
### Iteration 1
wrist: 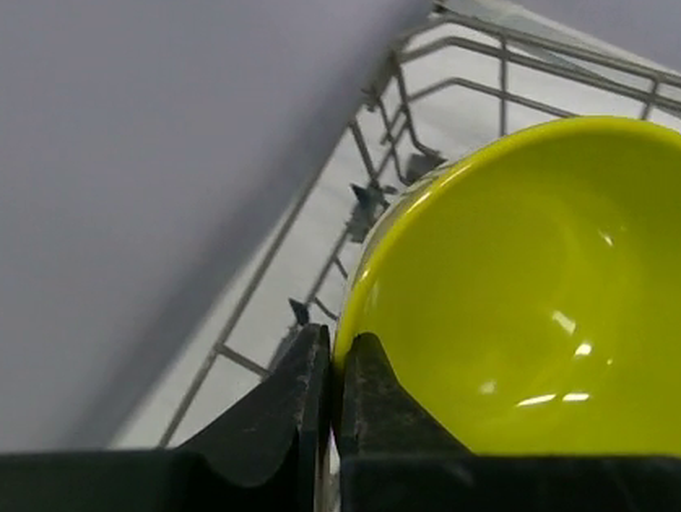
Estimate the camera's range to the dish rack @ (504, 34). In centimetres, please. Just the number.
35.5
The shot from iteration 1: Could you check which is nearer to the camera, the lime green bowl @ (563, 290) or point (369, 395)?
point (369, 395)
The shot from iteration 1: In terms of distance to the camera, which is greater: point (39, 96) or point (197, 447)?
point (39, 96)

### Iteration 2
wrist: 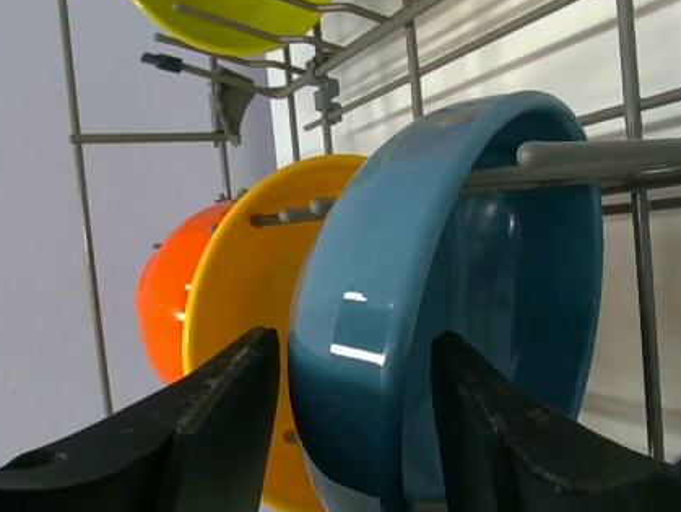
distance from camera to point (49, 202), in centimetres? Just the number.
48.2
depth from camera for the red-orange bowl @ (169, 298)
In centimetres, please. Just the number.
27.3
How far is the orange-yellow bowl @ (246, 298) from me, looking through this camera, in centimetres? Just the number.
20.5
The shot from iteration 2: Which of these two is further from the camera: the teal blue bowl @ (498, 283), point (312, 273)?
teal blue bowl @ (498, 283)
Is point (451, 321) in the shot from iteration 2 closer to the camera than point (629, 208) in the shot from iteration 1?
no
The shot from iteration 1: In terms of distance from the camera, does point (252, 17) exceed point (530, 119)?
no
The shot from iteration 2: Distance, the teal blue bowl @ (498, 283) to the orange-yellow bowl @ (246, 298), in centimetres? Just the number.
8.0
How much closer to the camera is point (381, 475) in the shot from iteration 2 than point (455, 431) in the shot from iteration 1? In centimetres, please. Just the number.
6.7
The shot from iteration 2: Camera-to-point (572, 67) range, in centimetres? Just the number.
22.9
